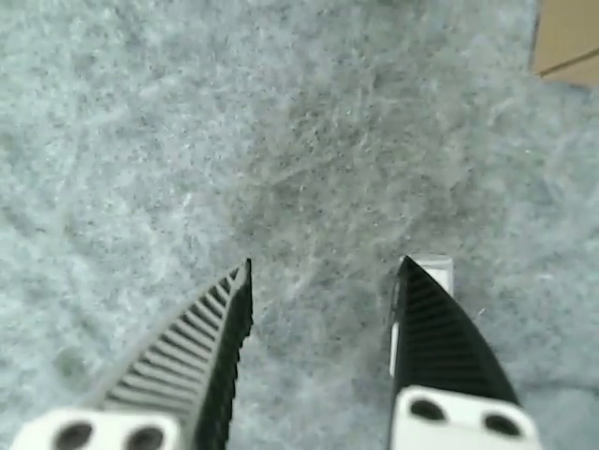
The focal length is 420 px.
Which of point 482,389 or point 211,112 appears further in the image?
point 211,112

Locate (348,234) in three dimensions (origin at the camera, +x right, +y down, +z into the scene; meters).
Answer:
(0.017, 0.002, 0.139)

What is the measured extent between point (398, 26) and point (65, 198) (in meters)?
0.119

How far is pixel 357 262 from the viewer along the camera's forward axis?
0.140m

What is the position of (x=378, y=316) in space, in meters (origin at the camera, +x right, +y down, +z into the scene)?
(0.027, 0.030, 0.142)

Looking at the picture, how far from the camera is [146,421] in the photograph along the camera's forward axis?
0.233 ft

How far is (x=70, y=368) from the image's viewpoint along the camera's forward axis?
14.4 cm

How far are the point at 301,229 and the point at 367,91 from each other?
4.8 centimetres

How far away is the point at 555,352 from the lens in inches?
5.71

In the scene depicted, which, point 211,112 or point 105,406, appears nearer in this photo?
point 105,406

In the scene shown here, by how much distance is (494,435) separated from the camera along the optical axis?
0.234ft

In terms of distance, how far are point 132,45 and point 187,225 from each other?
0.058 m

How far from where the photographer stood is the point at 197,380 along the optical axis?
8.4 cm

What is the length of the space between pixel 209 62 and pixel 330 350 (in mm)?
101

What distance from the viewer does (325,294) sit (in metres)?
0.141

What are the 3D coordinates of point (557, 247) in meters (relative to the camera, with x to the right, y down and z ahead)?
(0.086, 0.007, 0.140)

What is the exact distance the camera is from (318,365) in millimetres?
144

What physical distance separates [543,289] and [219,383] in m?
0.113

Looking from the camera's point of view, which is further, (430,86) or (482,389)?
(430,86)

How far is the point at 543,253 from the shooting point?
5.53 inches
